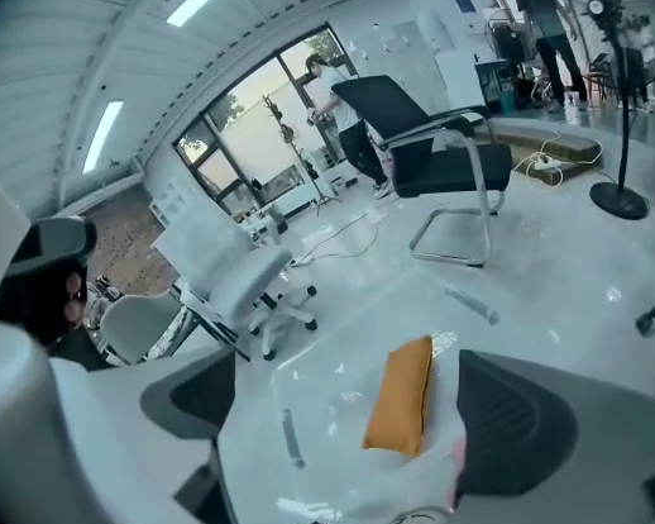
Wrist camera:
1. If you stretched a string from the spot at [300, 209] straight to the spot at [286, 336], how long would it be?
268.1 cm.
2. Tell me the distance from the camera to the spot at [234, 142].
306.5 cm.
3. How far apart are the spot at [431, 215] and the spot at [234, 142] in real space, point to point?
363.1 cm.
